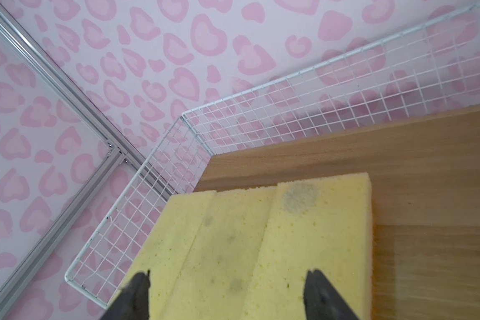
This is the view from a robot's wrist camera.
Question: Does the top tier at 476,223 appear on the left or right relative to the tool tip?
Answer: Right

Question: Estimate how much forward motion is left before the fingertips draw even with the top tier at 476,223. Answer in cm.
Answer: 5.2 cm

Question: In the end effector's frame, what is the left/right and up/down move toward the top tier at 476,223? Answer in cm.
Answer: Right 13.5 cm, down 2.3 cm

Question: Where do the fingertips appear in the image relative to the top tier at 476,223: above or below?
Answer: Below

